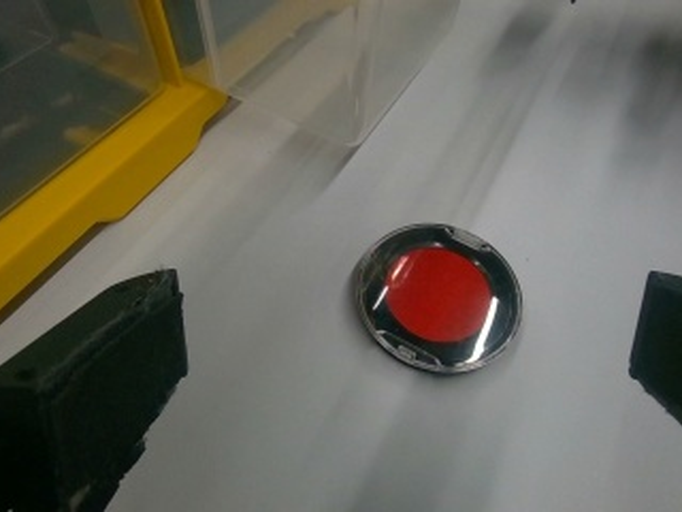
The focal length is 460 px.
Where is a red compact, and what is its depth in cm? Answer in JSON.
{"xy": [437, 282], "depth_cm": 17.8}
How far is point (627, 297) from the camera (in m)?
0.190
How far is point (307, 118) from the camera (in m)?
0.188
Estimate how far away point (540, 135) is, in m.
0.244
